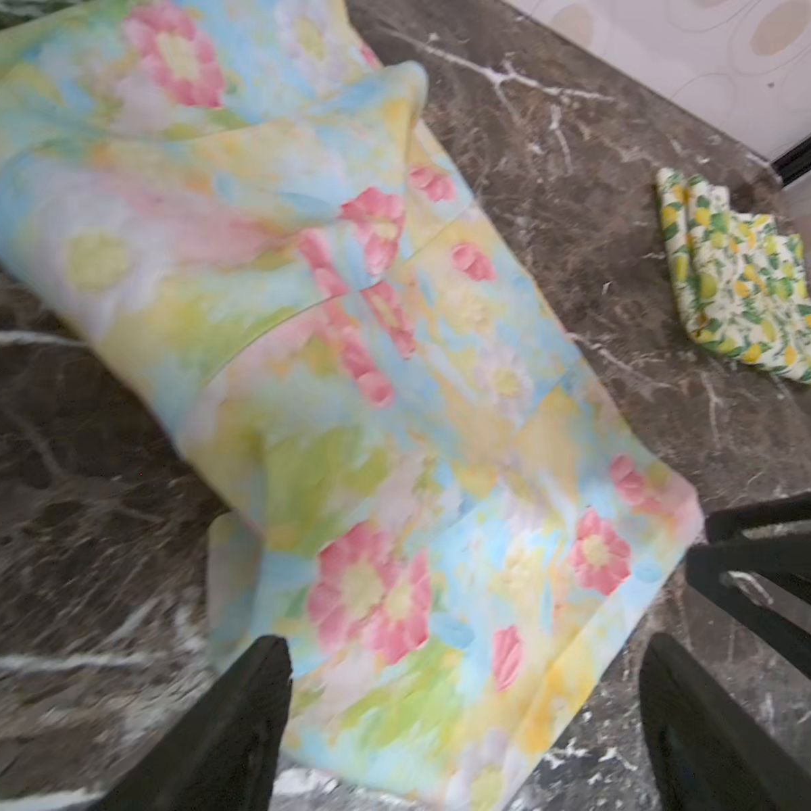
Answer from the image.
[request] Please find the distance between the cloth located at (190, 161) and the gripper's fingertips. Use mm. Format: JSON
[reply] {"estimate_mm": 224}
